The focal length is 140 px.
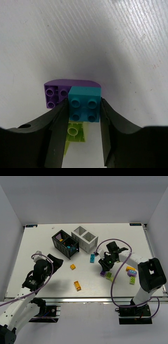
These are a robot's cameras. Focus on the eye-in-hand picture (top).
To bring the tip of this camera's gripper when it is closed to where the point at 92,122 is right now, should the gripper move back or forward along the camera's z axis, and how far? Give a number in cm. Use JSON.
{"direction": "forward", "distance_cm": 3.8}

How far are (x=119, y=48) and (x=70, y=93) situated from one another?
71mm

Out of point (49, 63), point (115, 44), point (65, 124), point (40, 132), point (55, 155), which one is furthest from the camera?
point (49, 63)

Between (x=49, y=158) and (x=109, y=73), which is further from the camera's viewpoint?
(x=109, y=73)

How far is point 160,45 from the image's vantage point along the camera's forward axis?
13.6cm

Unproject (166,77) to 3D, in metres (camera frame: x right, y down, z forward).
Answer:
(0.091, -0.007, 0.146)

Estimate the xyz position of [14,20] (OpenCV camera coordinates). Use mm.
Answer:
(-75, -69, 153)

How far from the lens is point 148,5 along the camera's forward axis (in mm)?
125

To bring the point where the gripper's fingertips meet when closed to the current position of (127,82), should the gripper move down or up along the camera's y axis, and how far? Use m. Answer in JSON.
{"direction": "up", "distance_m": 0.021}

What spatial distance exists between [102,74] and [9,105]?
0.467 feet

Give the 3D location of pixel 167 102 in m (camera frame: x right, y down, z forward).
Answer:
(0.099, 0.022, 0.157)

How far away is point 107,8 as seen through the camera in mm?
132

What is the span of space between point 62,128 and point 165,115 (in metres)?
0.131

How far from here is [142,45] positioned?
0.139 metres

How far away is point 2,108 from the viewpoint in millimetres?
206

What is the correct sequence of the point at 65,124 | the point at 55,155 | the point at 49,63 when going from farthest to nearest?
the point at 49,63
the point at 65,124
the point at 55,155

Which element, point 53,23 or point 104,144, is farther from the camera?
point 53,23

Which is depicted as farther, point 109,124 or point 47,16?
point 47,16

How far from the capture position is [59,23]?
146 mm

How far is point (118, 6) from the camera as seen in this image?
130 millimetres

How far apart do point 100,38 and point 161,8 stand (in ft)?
0.203

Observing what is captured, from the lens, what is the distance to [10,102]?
0.652ft

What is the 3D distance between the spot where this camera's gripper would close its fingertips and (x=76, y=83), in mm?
22

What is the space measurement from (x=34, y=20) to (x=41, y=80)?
0.226 ft

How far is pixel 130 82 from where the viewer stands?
156 mm

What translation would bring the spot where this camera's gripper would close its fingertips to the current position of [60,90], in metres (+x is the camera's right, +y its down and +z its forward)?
(-0.026, -0.012, 0.001)

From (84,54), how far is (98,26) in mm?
33
